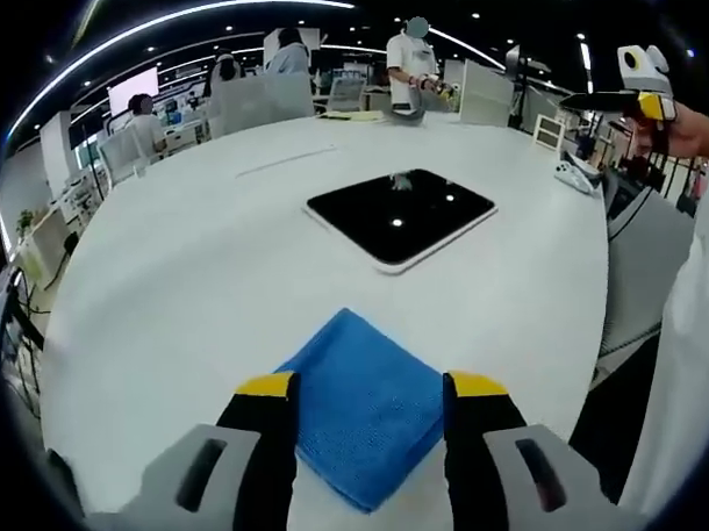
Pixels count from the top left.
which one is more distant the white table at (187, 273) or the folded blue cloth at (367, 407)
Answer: It's the white table.
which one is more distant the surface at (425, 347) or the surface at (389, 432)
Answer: It's the surface at (425, 347).
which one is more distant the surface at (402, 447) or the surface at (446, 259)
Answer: It's the surface at (446, 259).
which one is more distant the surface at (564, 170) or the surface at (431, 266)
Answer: It's the surface at (564, 170).
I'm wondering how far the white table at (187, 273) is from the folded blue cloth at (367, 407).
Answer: Best guess: 8.5 inches.
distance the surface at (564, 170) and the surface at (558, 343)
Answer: About 25.3 inches.
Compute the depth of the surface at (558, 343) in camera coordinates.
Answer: Depth: 5.8 inches.
